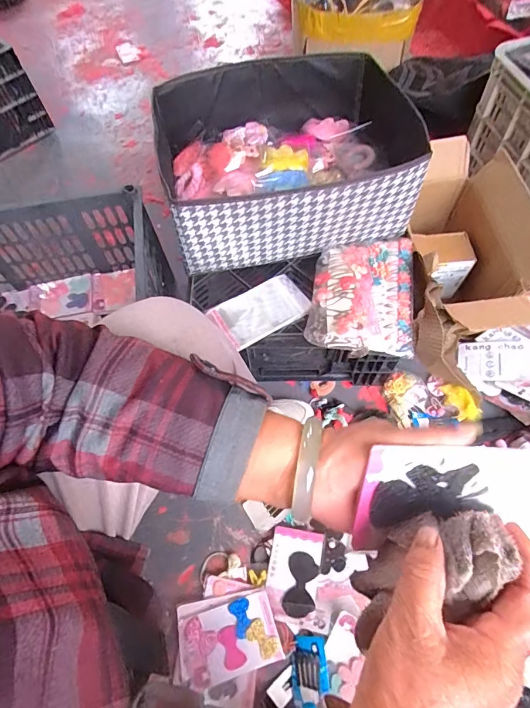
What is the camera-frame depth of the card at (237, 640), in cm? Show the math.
Edges: (178, 653), (277, 628)
Actual size parallel to the image plane ~ 15.6 cm
Size in pixels = sqrt((277 - 178)**2 + (653 - 628)**2) = 102 px
Focal length ~ 410 px
Depth = focal length * actual size / size in pixels = 410 * 15.6 / 102 = 62.7 cm
